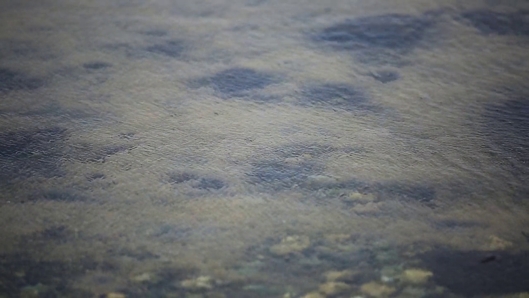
Find the distance between the small stone at pixel (291,245) and the camera.
(A) 7.9 m
(B) 15.0 m
(C) 4.1 m
(D) 2.2 m
(D)
What's the distance between the spot at (132,170) and the small stone at pixel (291,245)?
(A) 0.6 m
(B) 1.0 m
(A)
Of the two, the spot at (79,110) and the spot at (430,211), which is closest to the camera?
(A) the spot at (430,211)
(B) the spot at (79,110)
(A)
